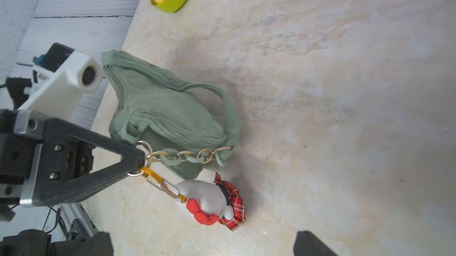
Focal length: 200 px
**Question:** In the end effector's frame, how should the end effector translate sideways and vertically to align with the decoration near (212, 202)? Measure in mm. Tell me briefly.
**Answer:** Move the gripper 8 mm right and 67 mm down.

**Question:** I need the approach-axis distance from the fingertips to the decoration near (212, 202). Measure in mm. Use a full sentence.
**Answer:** The fingertips would draw level with the decoration near (212, 202) after a forward move of 79 mm.

